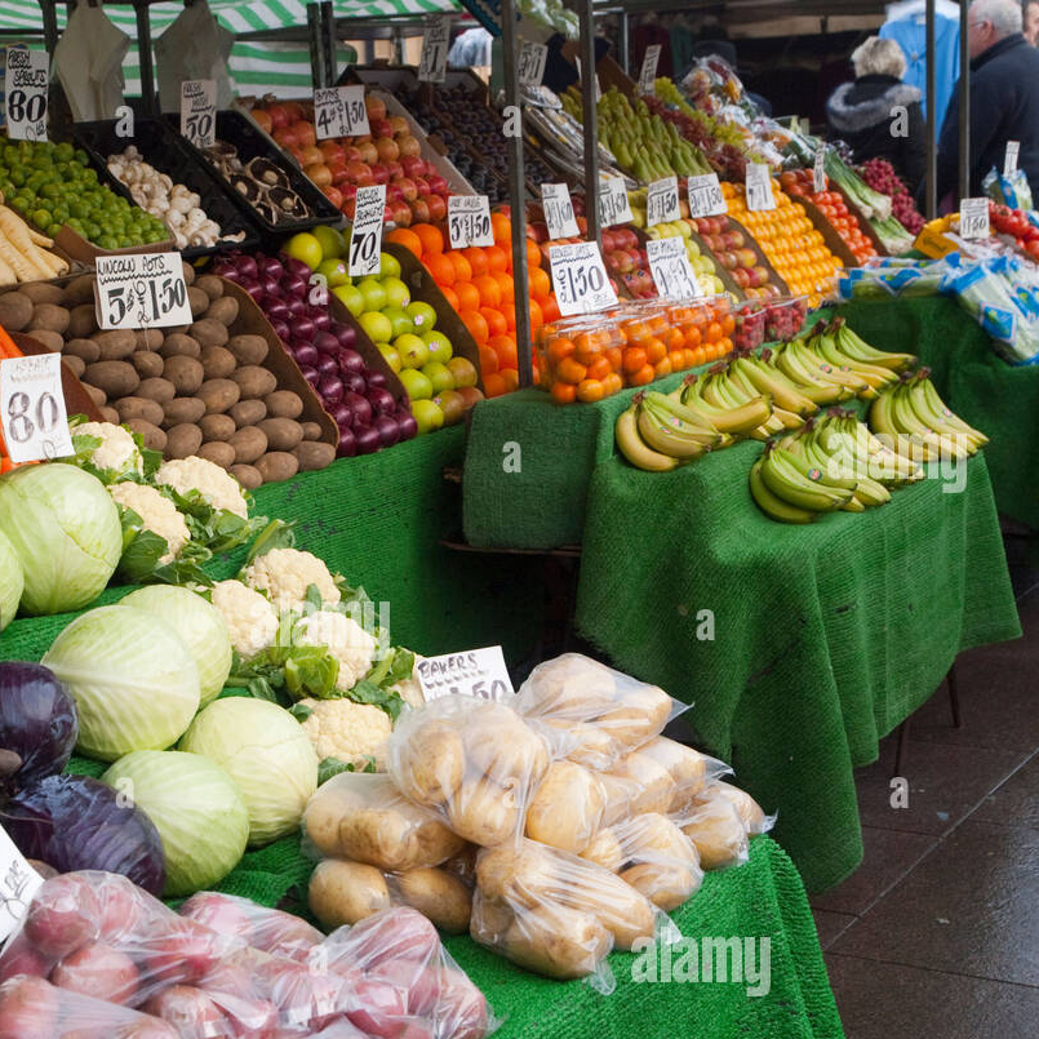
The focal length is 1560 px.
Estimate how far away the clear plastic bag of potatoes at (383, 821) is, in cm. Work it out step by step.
Opposite edges: (305, 809), (466, 845)
Physical size ≈ 22.8 cm
Apparent size = √((466 - 305)² + (845 - 809)²) = 165 px
Distance = focal length · physical size / apparent size = 1560 · 22.8 / 165 = 215.6 cm
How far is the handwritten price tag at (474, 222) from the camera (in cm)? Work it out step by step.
Opposite edges: (471, 195), (471, 246)
Physical size ≈ 17.6 cm
Apparent size = 246 - 195 = 51 px
Distance = focal length · physical size / apparent size = 1560 · 17.6 / 51 = 538.4 cm
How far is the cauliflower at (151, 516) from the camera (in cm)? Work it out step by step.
Opposite edges: (110, 485), (172, 561)
Physical size ≈ 19.9 cm
Apparent size = √((172 - 110)² + (561 - 485)²) = 98 px
Distance = focal length · physical size / apparent size = 1560 · 19.9 / 98 = 316.8 cm
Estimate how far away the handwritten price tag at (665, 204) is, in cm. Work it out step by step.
Opposite edges: (663, 178), (663, 223)
Physical size ≈ 16.9 cm
Apparent size = 223 - 178 = 45 px
Distance = focal length · physical size / apparent size = 1560 · 16.9 / 45 = 585.9 cm
